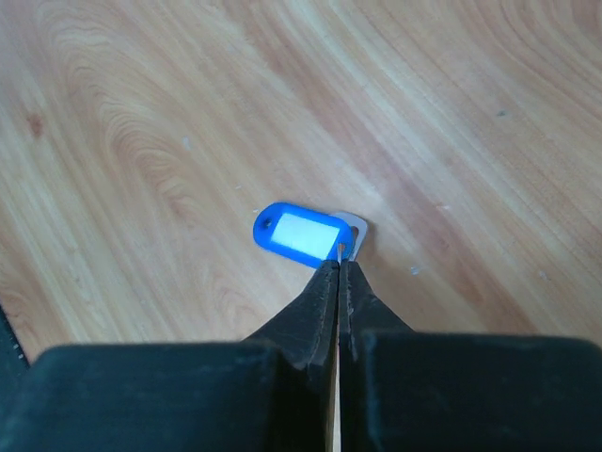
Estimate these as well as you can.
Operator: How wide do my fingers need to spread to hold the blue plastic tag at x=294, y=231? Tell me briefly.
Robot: The real-world width of the blue plastic tag at x=294, y=231 is close to 22 mm.
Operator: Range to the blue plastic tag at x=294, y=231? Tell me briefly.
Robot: The depth of the blue plastic tag at x=294, y=231 is 167 mm.
